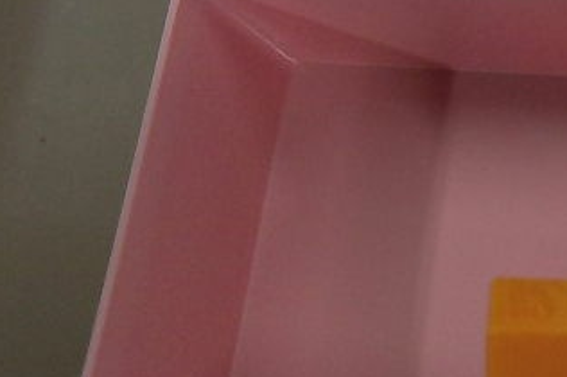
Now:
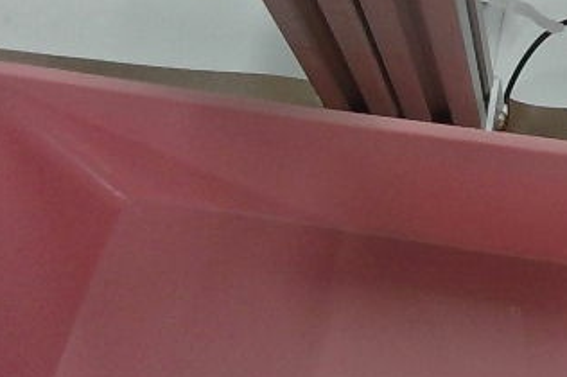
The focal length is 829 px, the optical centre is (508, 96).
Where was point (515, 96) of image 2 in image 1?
out of view
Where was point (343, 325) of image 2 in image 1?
[463, 138]
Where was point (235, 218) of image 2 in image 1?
[375, 69]
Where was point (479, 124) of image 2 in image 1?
out of view
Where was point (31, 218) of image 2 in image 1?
[237, 79]
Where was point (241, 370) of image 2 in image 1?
[395, 175]
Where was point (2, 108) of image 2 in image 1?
[209, 3]
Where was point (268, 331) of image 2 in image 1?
[410, 146]
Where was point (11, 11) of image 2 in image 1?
out of view
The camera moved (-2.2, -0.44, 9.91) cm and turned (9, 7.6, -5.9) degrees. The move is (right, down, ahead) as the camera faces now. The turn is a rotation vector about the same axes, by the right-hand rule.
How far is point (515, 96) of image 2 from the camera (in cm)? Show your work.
Match in image 1: out of view, so can't triangulate
Depth by eye ≈ 48.3 cm
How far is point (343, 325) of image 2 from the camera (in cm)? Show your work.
Match in image 1: (463, 138)
Lens distortion: small
Without the rotation = (463, 138) rotated by (-9, -7.6, 5.9) degrees = (338, 262)
Shift in y = 262 - 325 = -63 px
Pixels from centre = 262 - 96 = 166 px
Depth = (focal length * move down - pixels from centre * move ahead) / shift = (829 * (-0.44) - 166 * 9.91) / (-63) = (-364.76 - 1645.06) / (-63) = -2009.82 / (-63) = 31.9 cm
